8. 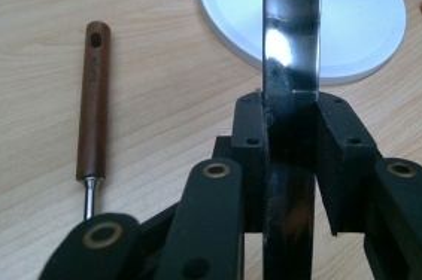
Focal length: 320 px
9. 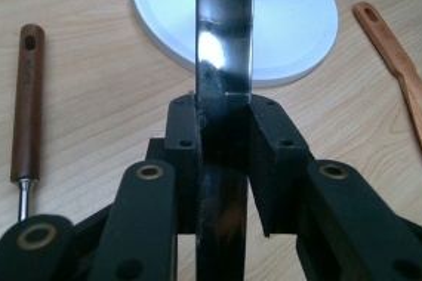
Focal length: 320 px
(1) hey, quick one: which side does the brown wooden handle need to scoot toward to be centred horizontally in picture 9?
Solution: right
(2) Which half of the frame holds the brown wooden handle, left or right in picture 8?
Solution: left
